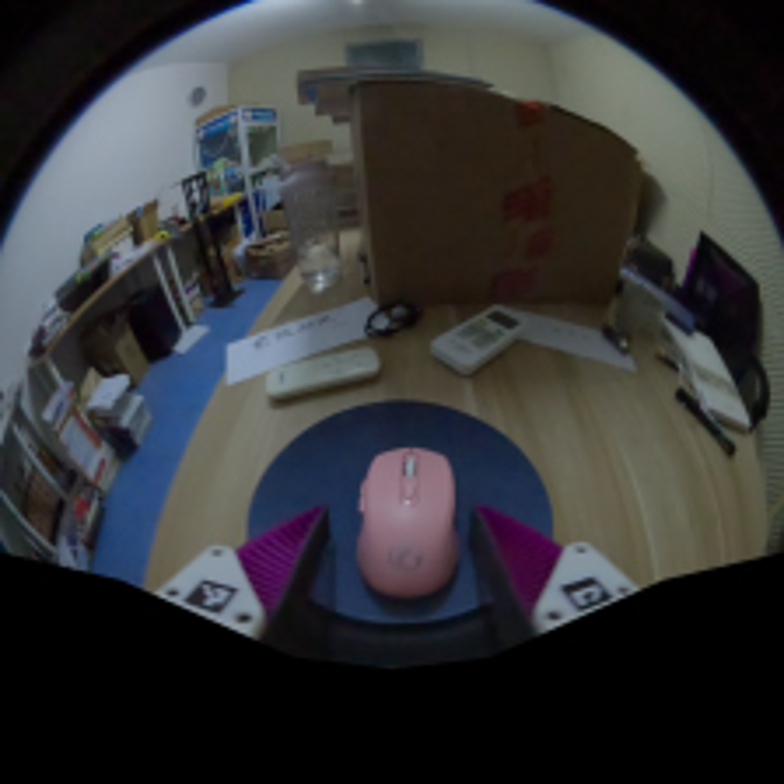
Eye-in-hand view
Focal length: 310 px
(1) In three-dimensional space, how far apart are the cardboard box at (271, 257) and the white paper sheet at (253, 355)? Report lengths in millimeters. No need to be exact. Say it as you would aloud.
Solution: two thousand three hundred fifty-nine millimetres
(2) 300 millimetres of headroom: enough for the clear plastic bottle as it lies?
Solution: yes
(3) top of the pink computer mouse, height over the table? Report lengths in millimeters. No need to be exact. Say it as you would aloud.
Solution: forty-eight millimetres
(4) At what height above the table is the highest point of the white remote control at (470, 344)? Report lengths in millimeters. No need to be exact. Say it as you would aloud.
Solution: nineteen millimetres
